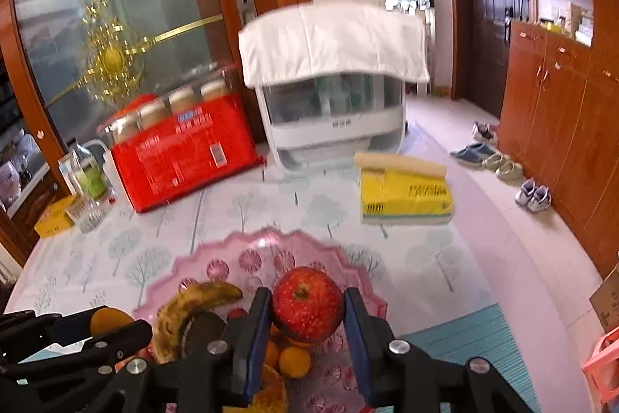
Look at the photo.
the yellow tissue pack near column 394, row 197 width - 7cm.
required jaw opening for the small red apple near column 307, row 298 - 3cm.
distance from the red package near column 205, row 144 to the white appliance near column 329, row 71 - 28cm.
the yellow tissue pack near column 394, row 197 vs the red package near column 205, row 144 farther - The red package.
